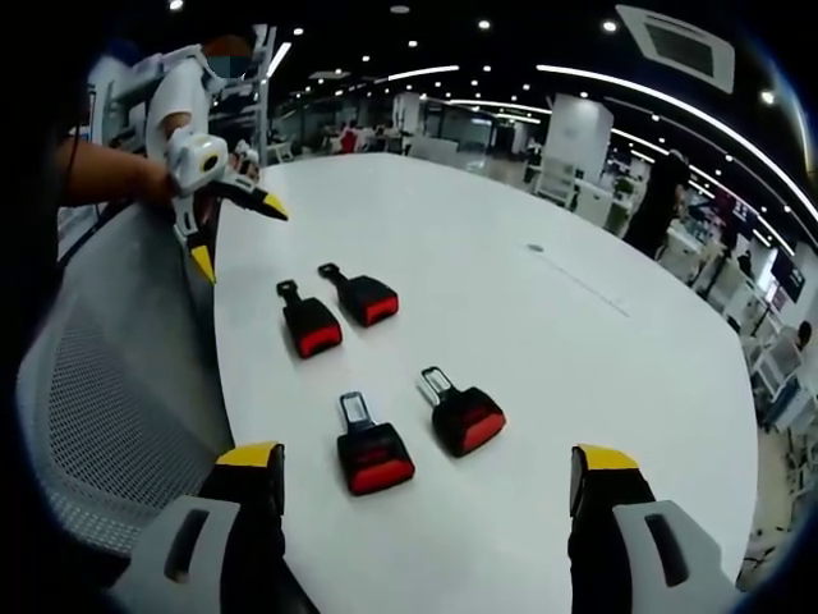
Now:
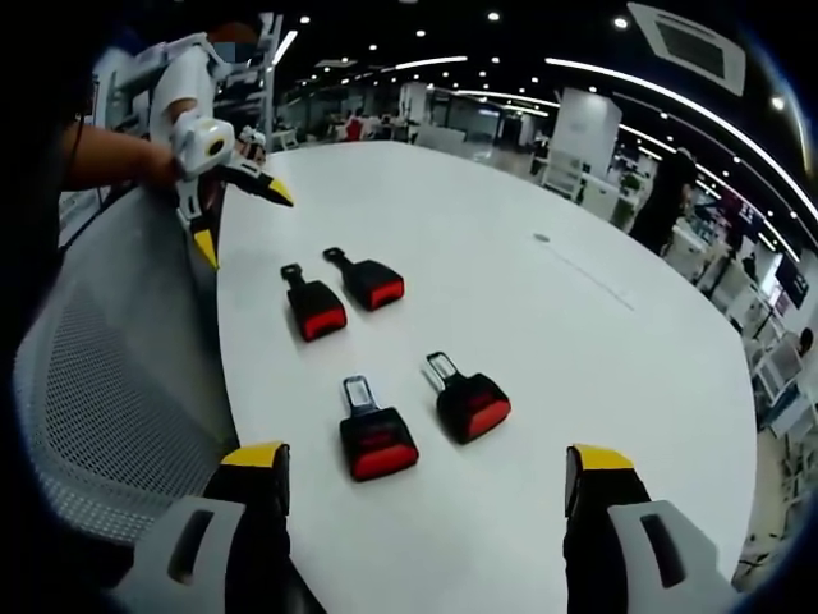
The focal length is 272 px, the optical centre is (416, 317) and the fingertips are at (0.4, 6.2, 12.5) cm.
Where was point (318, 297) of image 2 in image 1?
[314, 314]
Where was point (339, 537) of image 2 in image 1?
[338, 550]
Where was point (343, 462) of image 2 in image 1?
[340, 477]
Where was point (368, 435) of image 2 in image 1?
[364, 451]
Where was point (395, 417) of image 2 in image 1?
[391, 432]
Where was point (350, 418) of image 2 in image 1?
[347, 434]
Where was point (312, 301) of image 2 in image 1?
[308, 318]
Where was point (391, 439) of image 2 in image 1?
[387, 454]
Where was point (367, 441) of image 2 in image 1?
[363, 458]
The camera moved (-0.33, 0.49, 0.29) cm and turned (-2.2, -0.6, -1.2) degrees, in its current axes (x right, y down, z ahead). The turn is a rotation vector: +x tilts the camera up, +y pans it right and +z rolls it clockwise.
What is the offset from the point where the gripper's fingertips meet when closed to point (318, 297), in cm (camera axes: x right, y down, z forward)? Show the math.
In image 1: (314, 314)
Lens distortion: small
Without the rotation = (314, 314) rotated by (2.2, 0.6, 1.2) degrees = (317, 301)
Disparity in y = 301 - 297 = 4 px, too small to triangulate
Depth ≈ 27.9 cm
Right of the camera ≈ -10.6 cm
Down from the camera ≈ -2.1 cm
From the fingertips = (right, down, depth) - fingertips = (-10.6, -2.1, 27.9) - (0.4, 6.2, 12.5) = (-11.0, -8.3, 15.4) cm
Between the fingers? no
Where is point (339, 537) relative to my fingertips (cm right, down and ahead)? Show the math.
In image 1: (338, 550)
Lens distortion: too large to triangulate
Depth ≈ 14.0 cm
Right of the camera ≈ -5.5 cm
Down from the camera ≈ 15.7 cm
From the fingertips = (right, down, depth) - fingertips = (-5.5, 15.7, 14.0) - (0.4, 6.2, 12.5) = (-5.9, 9.5, 1.5) cm
Between the fingers? no
